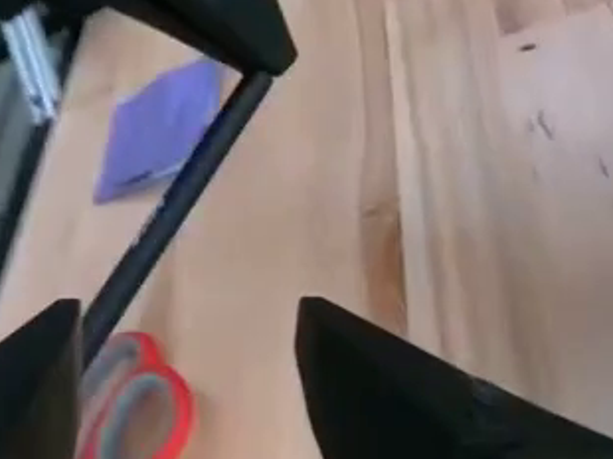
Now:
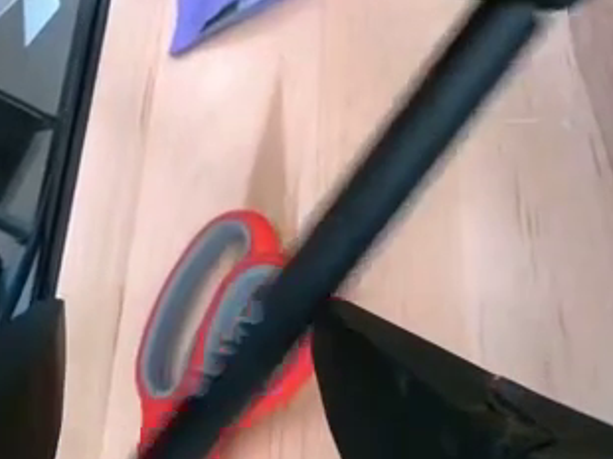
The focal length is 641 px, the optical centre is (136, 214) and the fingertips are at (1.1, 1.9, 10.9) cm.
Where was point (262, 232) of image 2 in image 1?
[151, 349]
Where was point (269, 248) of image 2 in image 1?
[158, 363]
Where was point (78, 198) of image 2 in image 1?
out of view
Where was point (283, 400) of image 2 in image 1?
out of view
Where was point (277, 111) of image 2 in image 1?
[170, 260]
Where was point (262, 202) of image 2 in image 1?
[151, 327]
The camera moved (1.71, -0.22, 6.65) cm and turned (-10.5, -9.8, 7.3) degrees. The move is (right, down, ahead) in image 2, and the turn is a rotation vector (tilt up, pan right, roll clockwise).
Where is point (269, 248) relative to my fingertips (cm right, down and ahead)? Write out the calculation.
Match in image 1: (158, 363)
Lens distortion: small
Without the rotation = (158, 363) rotated by (10.5, 9.8, -7.3) degrees = (279, 234)
Shift in y = 234 - 248 = -14 px
Pixels from centre = 234 - 214 = 20 px
Depth = (focal length * move down - pixels from centre * move ahead) / shift = (641 * (-0.22) - 20 * 6.65) / (-14) = (-141.02 - 133) / (-14) = -274.02 / (-14) = 19.6 cm
Right of the camera = (x - centre x) * depth / focal length = (269 - 136) * 19.6 / 641 = 4.1 cm
Down from the camera = (y - centre y) * depth / focal length = (248 - 214) * 19.6 / 641 = 1.0 cm
From the fingertips = (right, down, depth) - fingertips = (4.1, 1.0, 19.6) - (1.1, 1.9, 10.9) = (3.0, -0.9, 8.7) cm
Is that point where the fingertips would close? no
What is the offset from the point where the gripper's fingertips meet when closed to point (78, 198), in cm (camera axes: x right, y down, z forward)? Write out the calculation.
Match in image 1: out of view, so can't triangulate
Depth by eye ~ 30.9 cm
Right of the camera = (x - centre x) * depth / focal length = (78 - 136) * 30.9 / 641 = -2.8 cm
Down from the camera = (y - centre y) * depth / focal length = (198 - 214) * 30.9 / 641 = -0.8 cm
From the fingertips = (right, down, depth) - fingertips = (-2.8, -0.8, 30.9) - (1.1, 1.9, 10.9) = (-3.9, -2.7, 20.0) cm
Is that point where the fingertips would close? no
